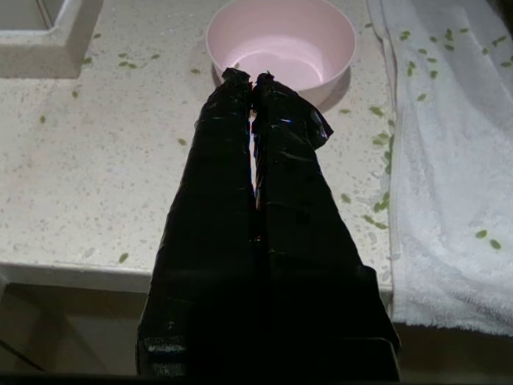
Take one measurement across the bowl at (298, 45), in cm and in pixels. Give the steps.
Real size ≈ 11.1 cm
Edges: (210, 21), (353, 61)
Size in pixels = √((353 − 210)² + (61 − 21)²) = 148 px
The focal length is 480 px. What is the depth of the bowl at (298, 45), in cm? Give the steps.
Distance from the camera = focal length × real size ÷ size in pixels = 480 × 11.1 ÷ 148 = 36.0 cm
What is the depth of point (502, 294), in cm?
27.8
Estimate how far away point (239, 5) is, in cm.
37.7
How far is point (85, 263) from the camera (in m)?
0.293
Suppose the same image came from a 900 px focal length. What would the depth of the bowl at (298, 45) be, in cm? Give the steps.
Distance from the camera = focal length × real size ÷ size in pixels = 900 × 11.1 ÷ 148 = 67.5 cm
